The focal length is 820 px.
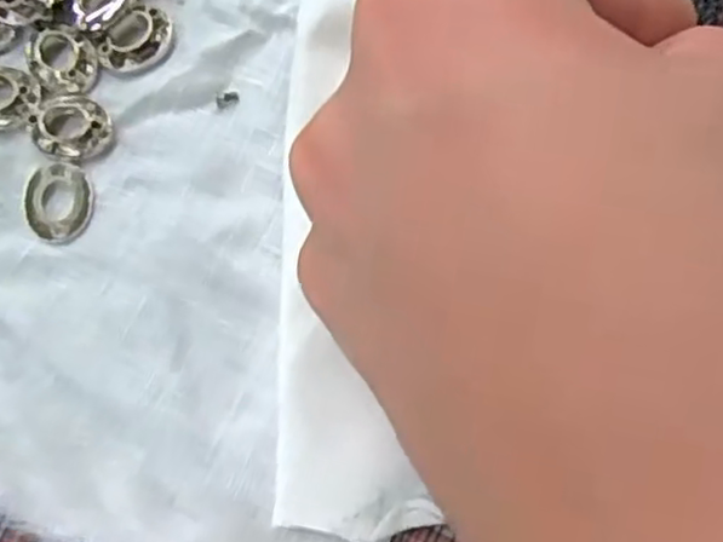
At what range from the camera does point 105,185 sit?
0.566 ft

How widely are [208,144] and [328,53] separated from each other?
33mm

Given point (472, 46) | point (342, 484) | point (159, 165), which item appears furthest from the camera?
point (159, 165)

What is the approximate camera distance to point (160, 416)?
16.3cm

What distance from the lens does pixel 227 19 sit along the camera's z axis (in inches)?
7.04

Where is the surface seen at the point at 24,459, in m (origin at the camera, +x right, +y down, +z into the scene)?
(-0.062, 0.034, 0.152)

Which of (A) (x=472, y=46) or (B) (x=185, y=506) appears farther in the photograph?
(B) (x=185, y=506)

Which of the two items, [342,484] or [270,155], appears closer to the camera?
[342,484]

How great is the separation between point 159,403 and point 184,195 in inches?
1.70

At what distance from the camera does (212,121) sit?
6.97 inches

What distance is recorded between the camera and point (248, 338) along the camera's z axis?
16.6 centimetres

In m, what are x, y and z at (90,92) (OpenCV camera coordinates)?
(-0.058, -0.038, 0.178)

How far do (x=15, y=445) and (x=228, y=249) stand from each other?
0.177 feet

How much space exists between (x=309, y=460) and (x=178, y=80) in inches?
3.32

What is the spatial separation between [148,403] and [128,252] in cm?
3.1

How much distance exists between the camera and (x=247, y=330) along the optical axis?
16.6cm

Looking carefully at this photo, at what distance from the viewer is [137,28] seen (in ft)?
0.591

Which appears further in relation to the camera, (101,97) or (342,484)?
(101,97)

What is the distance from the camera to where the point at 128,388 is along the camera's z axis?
0.535 feet

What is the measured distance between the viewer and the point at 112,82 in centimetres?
17.8

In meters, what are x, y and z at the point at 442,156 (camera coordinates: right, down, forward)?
(0.010, -0.014, 0.097)

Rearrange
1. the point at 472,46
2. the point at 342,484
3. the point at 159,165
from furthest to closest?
the point at 159,165 → the point at 342,484 → the point at 472,46
